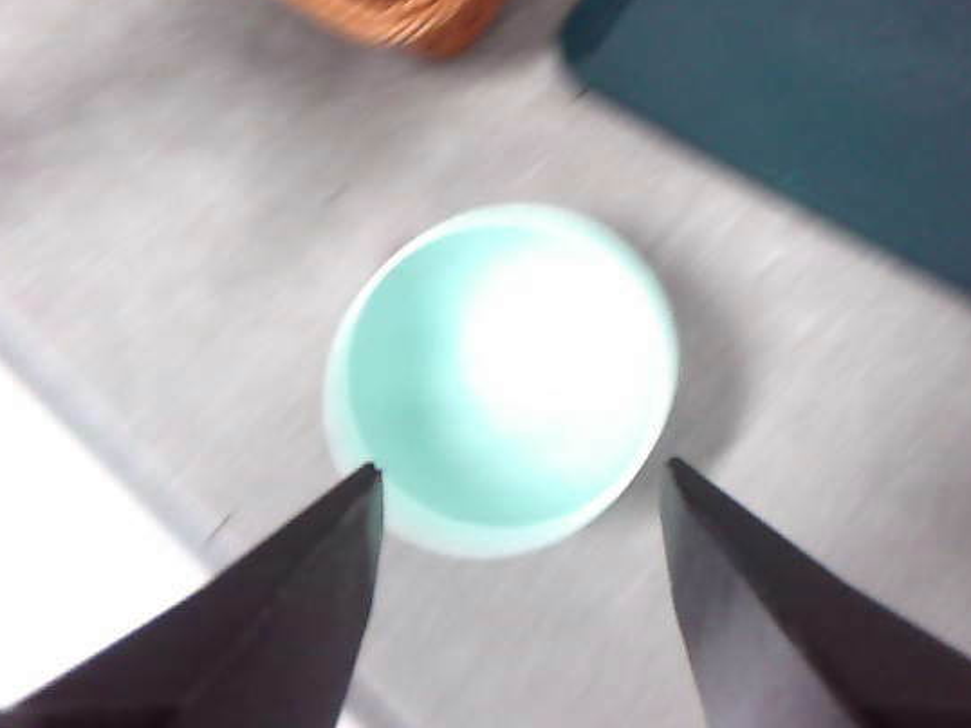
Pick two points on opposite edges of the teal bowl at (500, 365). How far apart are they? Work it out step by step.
Real span ~ 12.0 cm
Opposite edges: (396, 252), (609, 503)
Apparent span = sqrt((609 - 396)**2 + (503 - 252)**2) = 329 px
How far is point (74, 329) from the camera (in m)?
0.397
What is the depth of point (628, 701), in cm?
28.5
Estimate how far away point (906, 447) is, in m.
0.291
